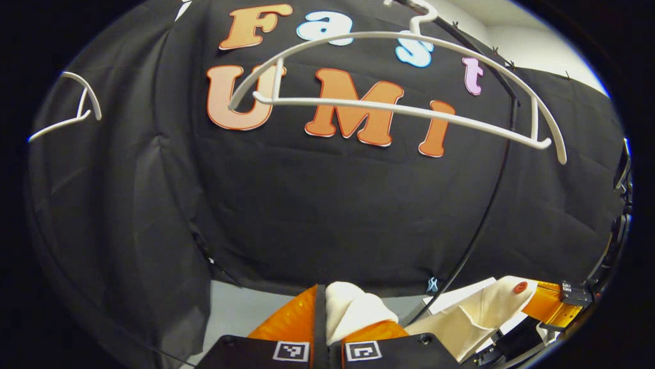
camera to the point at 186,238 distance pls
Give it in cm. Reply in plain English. From the lens, the point at 186,238 is about 78.5 centimeters away.
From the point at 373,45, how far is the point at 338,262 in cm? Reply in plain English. The distance from the point at 373,45 to the point at 338,262 is 113.3 centimeters.
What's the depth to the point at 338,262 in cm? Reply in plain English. The distance from the camera to the point at 338,262 is 95.9 centimeters.
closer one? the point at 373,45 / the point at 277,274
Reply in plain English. When the point at 373,45 and the point at 277,274 are compared by distance to the camera, the closer is the point at 373,45.
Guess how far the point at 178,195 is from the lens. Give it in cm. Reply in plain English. From the lens, the point at 178,195 is about 74.6 centimeters away.
